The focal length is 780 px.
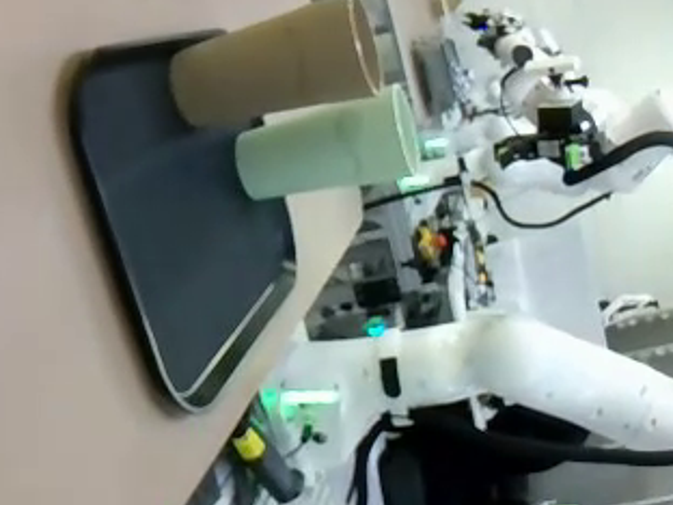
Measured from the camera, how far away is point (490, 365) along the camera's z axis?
3.301 ft

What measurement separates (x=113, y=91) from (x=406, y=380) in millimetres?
651

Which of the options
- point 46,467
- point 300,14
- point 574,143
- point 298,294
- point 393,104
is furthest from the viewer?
point 574,143

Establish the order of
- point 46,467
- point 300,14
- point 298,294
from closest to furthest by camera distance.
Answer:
point 46,467
point 300,14
point 298,294

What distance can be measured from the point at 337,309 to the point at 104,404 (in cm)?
222.8

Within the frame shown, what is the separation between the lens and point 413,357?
3.461 feet

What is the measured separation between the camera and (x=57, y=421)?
40.1 cm

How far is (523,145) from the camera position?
40.88 inches

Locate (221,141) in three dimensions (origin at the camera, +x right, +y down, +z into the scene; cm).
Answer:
(-10.3, -10.0, 69.7)

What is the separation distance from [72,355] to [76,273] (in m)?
0.05

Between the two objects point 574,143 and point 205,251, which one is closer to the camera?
point 205,251

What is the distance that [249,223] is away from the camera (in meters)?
0.72

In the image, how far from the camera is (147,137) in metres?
0.56

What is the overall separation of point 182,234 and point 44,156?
166mm

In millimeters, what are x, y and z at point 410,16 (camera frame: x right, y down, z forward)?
(264, -814, 2638)

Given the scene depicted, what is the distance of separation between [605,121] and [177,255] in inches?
28.18

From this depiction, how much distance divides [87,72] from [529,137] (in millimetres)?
700

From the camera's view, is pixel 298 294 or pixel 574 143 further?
pixel 574 143

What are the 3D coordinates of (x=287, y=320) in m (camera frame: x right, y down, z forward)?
(-0.048, 0.068, 0.786)

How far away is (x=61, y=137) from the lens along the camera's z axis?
1.494 feet

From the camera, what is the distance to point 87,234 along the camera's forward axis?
1.531 feet

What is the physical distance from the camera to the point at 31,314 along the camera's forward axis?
1.311 feet

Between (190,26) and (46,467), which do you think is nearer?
(46,467)
